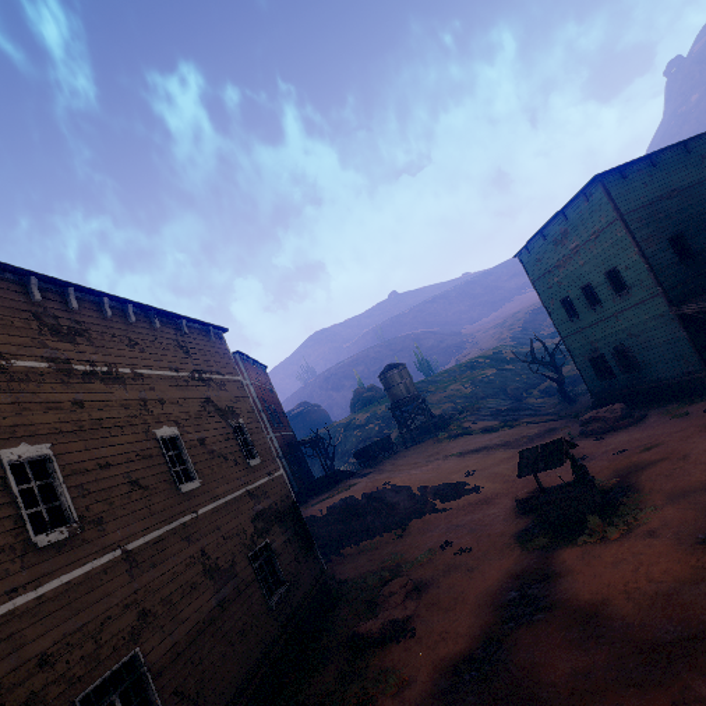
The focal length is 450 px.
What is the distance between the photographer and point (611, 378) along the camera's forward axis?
25.5 metres

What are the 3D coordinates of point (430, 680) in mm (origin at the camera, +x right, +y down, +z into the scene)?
(1566, 6673, 8635)

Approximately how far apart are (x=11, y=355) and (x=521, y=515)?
1554 cm

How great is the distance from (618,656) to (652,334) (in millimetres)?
18890

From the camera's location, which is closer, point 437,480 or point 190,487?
point 190,487

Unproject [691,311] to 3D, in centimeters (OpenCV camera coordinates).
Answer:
(1453, -167, 1947)

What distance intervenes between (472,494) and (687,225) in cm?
1619

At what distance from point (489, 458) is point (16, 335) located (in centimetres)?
2182

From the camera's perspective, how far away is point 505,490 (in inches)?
755

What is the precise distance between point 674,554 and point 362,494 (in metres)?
15.9

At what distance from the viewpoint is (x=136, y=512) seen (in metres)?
9.19

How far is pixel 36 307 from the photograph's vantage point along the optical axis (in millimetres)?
9524

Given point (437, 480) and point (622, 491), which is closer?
point (622, 491)

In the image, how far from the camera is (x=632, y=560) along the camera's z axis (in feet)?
31.6

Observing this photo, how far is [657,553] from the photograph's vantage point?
9444mm

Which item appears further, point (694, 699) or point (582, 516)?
point (582, 516)

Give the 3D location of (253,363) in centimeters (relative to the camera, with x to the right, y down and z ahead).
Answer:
(-769, 96, 3421)

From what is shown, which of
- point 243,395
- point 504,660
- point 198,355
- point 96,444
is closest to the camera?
point 504,660

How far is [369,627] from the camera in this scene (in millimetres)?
11153

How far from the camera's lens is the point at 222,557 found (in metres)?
11.1

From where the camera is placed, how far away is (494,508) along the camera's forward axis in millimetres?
17778

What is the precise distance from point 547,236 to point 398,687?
2422cm

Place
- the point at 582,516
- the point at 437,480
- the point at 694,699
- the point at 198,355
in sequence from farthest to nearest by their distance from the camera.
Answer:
the point at 437,480 > the point at 198,355 > the point at 582,516 > the point at 694,699
